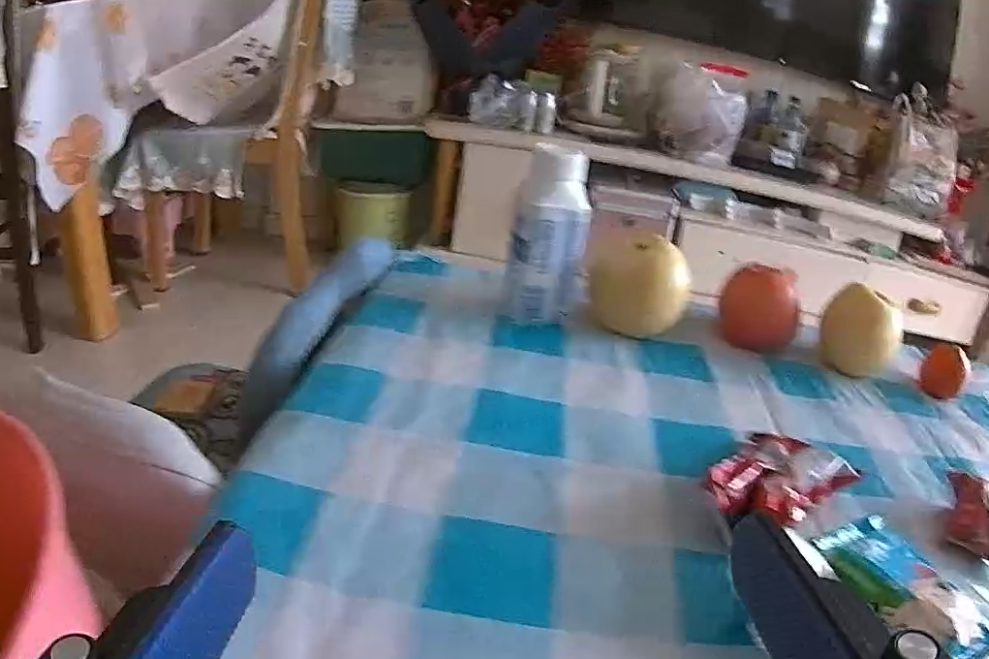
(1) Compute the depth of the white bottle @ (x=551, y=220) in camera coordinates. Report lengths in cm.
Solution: 42.1 centimetres.
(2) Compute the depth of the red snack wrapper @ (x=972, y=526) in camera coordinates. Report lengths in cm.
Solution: 26.4 centimetres.
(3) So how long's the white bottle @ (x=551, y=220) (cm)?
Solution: 13.6 centimetres.
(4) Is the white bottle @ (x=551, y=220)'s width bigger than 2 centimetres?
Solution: Yes.
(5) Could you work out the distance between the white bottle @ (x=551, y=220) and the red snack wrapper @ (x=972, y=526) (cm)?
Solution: 35.8 centimetres.
